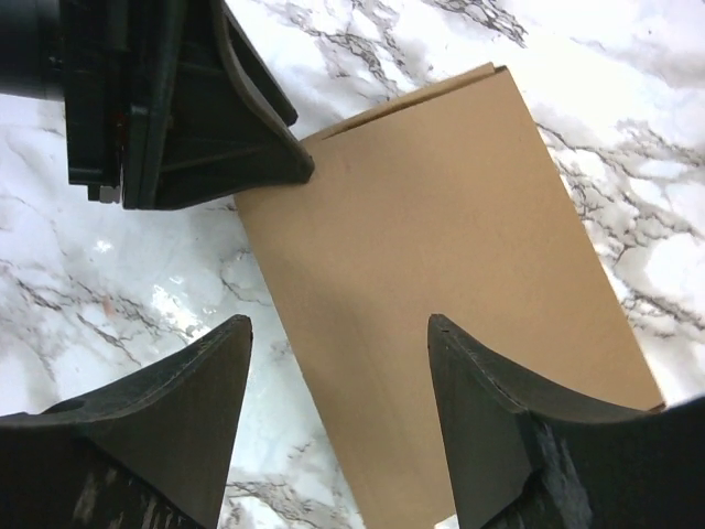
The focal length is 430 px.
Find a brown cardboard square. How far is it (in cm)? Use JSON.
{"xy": [434, 208], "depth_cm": 22.0}
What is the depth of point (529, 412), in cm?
6.4
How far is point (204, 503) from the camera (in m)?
0.101
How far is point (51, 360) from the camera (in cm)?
24.8
